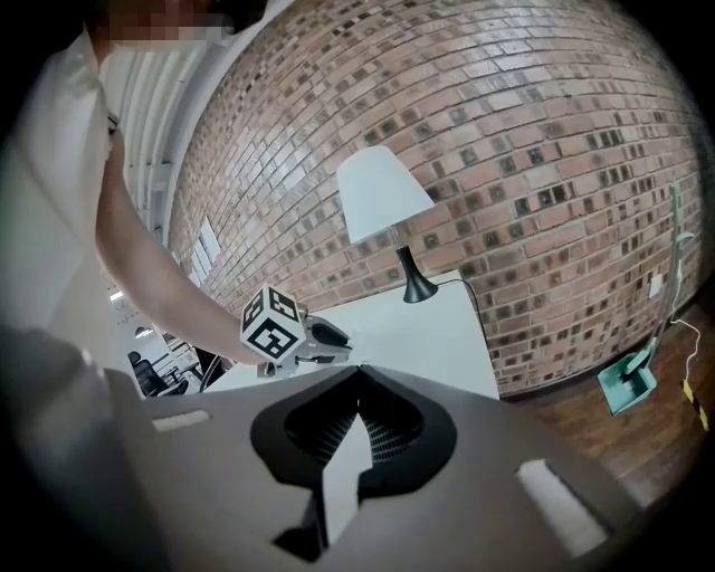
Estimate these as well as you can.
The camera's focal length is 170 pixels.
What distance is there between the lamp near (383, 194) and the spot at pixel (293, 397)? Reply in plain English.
It's about 32 cm.
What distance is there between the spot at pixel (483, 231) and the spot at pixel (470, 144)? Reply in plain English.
It's about 25 cm.
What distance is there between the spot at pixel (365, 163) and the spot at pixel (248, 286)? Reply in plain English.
It's about 101 cm.
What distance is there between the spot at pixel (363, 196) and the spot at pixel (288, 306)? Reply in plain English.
It's about 25 cm.
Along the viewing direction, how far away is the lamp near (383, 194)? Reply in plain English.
It's 29 cm away.
